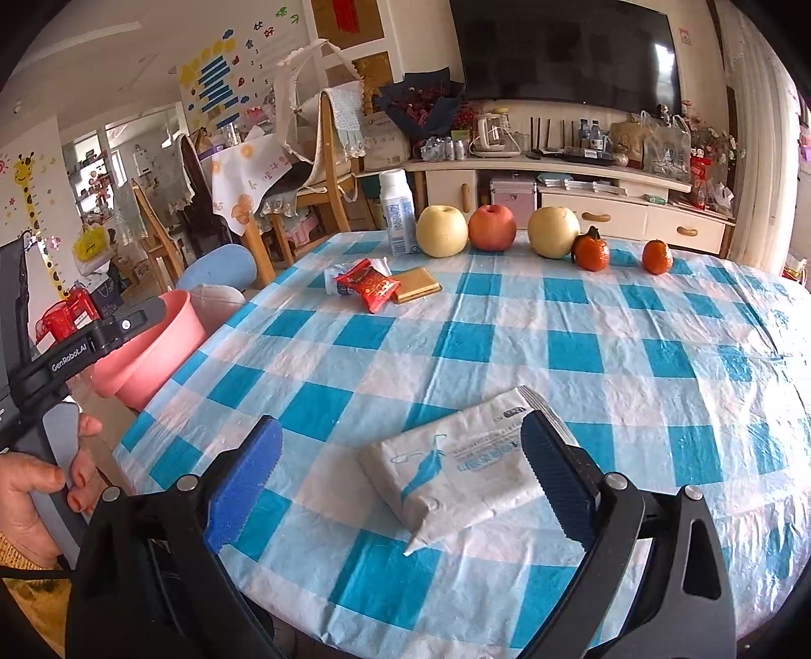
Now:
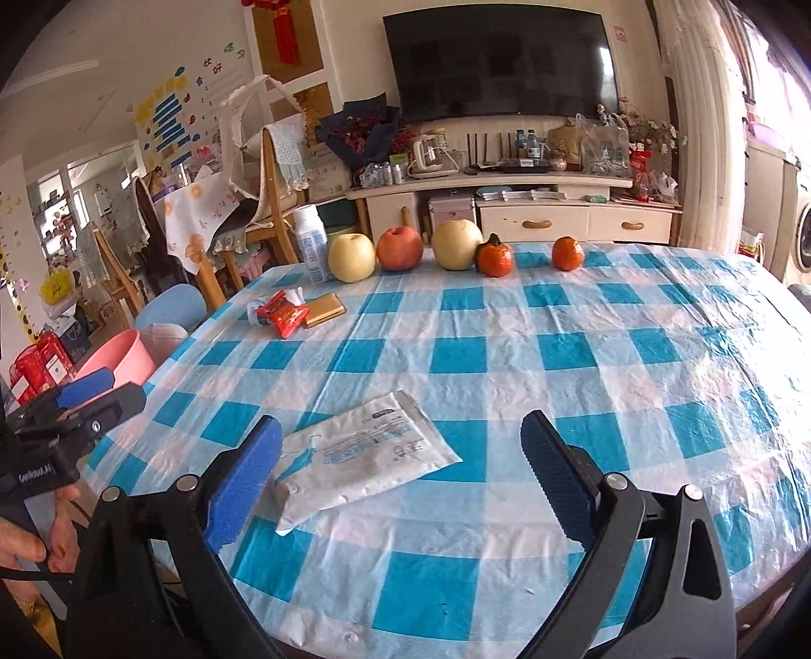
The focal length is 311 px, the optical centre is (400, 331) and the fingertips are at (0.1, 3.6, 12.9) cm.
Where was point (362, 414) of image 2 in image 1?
[492, 412]
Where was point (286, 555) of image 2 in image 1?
[406, 576]
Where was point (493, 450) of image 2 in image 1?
[620, 456]
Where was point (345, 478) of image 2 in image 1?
[493, 489]
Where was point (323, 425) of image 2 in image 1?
[446, 422]
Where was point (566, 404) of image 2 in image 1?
[675, 414]
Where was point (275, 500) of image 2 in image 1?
[398, 515]
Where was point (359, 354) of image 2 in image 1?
[468, 340]
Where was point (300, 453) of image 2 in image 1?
[424, 457]
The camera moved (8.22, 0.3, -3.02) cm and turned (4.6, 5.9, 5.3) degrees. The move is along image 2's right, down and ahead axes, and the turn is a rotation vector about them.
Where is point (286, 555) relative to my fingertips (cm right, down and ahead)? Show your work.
In image 1: (406, 576)
Lens distortion: too large to triangulate
Depth ≈ 16.0 cm
Right of the camera ≈ -7.8 cm
Down from the camera ≈ 15.3 cm
From the fingertips = (right, down, depth) - fingertips = (-7.8, 15.3, 16.0) - (0.1, 3.6, 12.9) = (-7.9, 11.7, 3.1) cm
Is that point where the fingertips would close? no
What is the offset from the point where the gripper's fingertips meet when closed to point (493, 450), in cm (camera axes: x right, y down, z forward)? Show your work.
In image 1: (620, 456)
Lens distortion: too large to triangulate
Depth ≈ 21.0 cm
Right of the camera ≈ 6.9 cm
Down from the camera ≈ 8.8 cm
From the fingertips = (right, down, depth) - fingertips = (6.9, 8.8, 21.0) - (0.1, 3.6, 12.9) = (6.8, 5.2, 8.1) cm
Is that point where the fingertips would close? no
